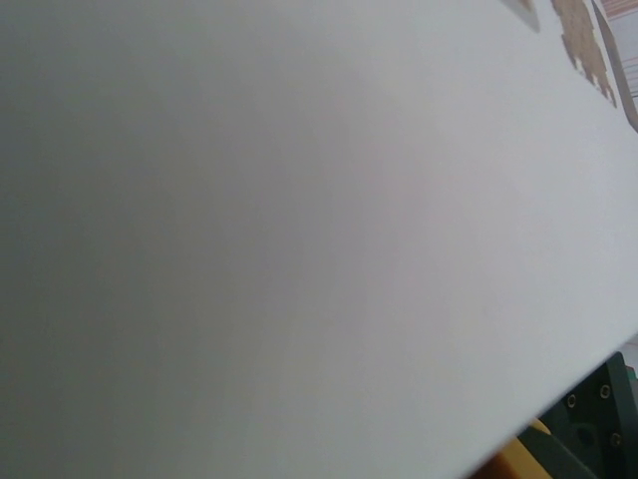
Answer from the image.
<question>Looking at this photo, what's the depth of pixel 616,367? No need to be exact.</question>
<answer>0.12 meters</answer>
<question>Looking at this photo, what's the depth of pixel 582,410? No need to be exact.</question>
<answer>0.11 meters</answer>
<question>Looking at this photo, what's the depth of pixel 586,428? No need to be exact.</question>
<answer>0.11 meters</answer>
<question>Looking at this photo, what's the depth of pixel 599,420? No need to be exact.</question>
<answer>0.11 meters</answer>
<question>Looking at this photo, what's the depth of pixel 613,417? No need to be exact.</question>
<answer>0.11 meters</answer>
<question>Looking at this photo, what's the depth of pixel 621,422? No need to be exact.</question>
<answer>0.11 meters</answer>
